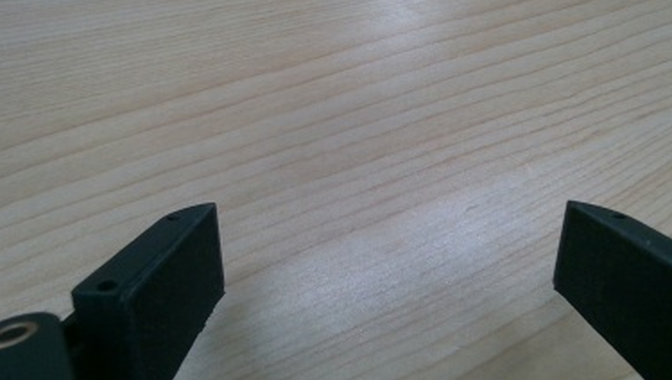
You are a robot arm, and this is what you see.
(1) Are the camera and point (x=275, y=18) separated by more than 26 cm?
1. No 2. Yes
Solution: 1. No
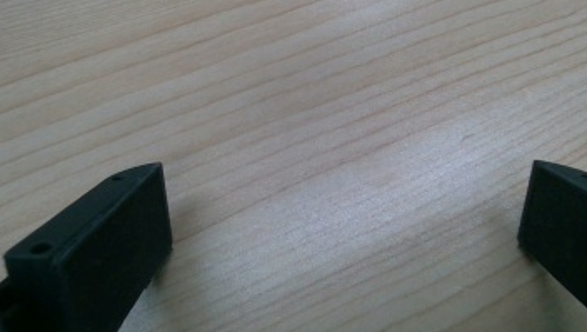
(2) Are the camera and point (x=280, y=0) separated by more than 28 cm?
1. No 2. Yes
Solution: 1. No
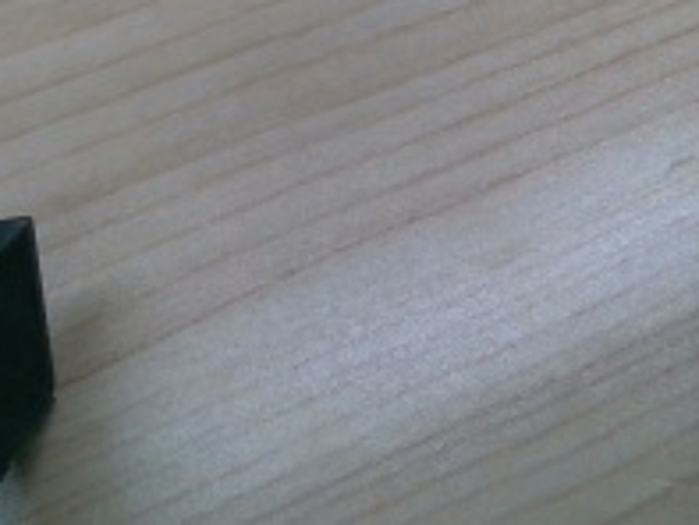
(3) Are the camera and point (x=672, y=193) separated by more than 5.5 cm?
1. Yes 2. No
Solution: 1. Yes
